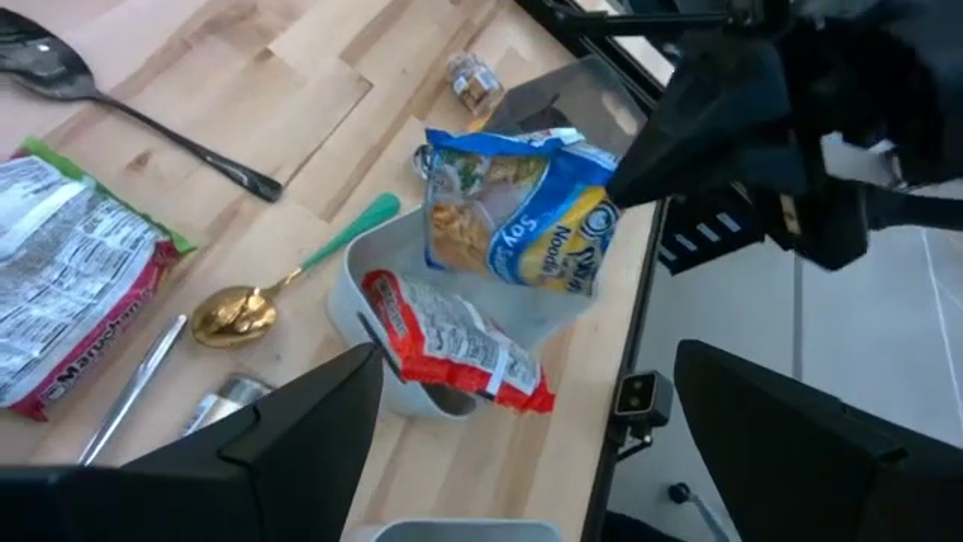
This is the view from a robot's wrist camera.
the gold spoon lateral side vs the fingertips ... left
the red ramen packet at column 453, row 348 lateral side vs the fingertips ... left
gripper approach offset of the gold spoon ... 0.188 m
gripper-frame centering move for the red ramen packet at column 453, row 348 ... 0.030 m to the left and 0.086 m down
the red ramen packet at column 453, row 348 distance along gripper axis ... 0.165 m
